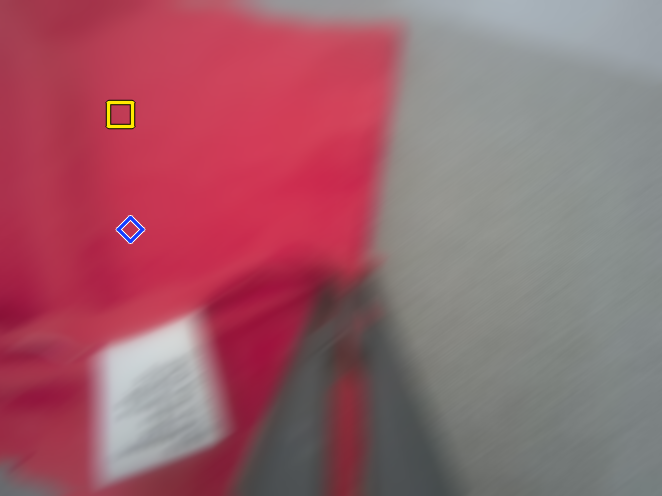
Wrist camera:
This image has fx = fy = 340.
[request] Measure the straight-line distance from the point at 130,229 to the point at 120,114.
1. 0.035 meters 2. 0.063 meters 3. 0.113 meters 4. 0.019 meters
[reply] 2. 0.063 meters
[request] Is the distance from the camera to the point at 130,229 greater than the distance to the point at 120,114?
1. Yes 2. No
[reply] 2. No
